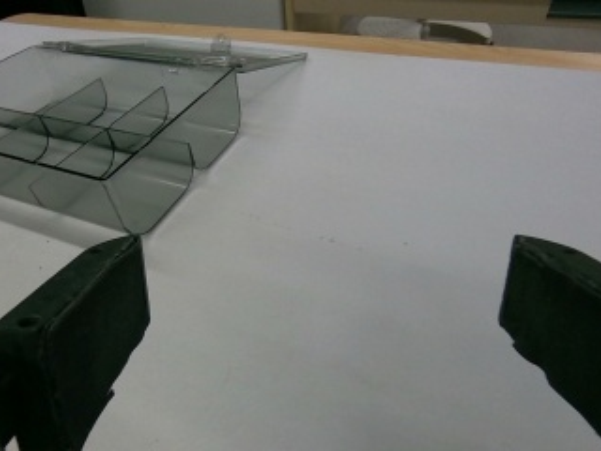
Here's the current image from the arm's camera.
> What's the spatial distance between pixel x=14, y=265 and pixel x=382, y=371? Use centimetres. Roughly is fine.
Around 19 centimetres.
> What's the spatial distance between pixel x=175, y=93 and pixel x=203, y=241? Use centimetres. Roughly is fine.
Around 13 centimetres.
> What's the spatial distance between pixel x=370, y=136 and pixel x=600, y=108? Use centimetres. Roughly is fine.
Around 16 centimetres.
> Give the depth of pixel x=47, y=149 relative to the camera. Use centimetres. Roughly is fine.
Around 27 centimetres.
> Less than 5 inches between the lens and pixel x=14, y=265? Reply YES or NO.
NO.
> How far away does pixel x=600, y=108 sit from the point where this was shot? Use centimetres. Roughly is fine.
Around 29 centimetres.
